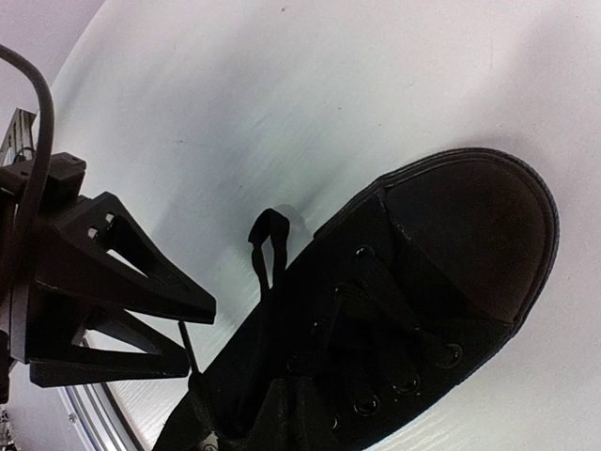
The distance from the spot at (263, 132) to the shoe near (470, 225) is 0.130 metres.
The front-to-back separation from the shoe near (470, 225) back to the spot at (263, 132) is 0.088 metres.
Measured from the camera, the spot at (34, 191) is 0.084 metres away.
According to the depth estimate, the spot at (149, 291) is 0.115 metres from the camera.
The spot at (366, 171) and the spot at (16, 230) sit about 0.154 metres from each other.
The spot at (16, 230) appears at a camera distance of 0.082 metres.
